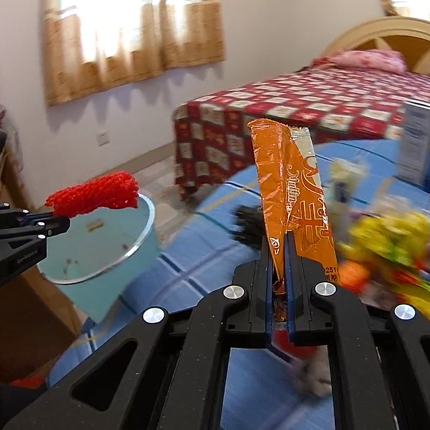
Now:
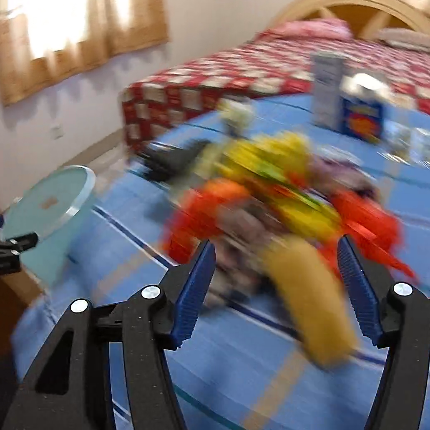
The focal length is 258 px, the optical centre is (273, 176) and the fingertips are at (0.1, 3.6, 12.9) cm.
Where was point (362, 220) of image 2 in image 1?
out of view
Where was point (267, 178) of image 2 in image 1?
[394, 263]
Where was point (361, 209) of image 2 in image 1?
out of view
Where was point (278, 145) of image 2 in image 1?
[403, 224]
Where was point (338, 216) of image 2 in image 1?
out of view
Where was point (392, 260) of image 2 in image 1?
out of view
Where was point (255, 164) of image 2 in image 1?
[380, 248]
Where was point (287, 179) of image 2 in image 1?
[412, 263]
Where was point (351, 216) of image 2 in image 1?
out of view
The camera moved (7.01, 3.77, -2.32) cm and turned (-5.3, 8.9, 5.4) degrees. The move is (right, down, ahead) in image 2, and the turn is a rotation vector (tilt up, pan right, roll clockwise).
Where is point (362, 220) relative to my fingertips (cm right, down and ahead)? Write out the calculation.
Same point in image 1: out of view, so can't triangulate
Depth ≈ 19.6 cm
Right of the camera ≈ 7.1 cm
Down from the camera ≈ 3.5 cm
From the fingertips = (right, down, depth) - fingertips = (7.1, 3.5, 19.6) - (0.1, 3.6, 12.9) = (7.0, -0.1, 6.7) cm
If I closed now, would that point be between the fingertips? no
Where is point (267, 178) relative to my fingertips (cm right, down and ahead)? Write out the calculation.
Same point in image 1: (394, 263)
Lens distortion: too large to triangulate
Depth ≈ 20.9 cm
Right of the camera = (x - centre x) × depth / focal length = (267 - 273) × 20.9 / 258 = -0.5 cm
Down from the camera = (y - centre y) × depth / focal length = (178 - 176) × 20.9 / 258 = 0.2 cm
From the fingertips = (right, down, depth) - fingertips = (-0.5, 0.2, 20.9) - (0.1, 3.6, 12.9) = (-0.6, -3.4, 8.0) cm
If I closed now, would that point be between the fingertips? no
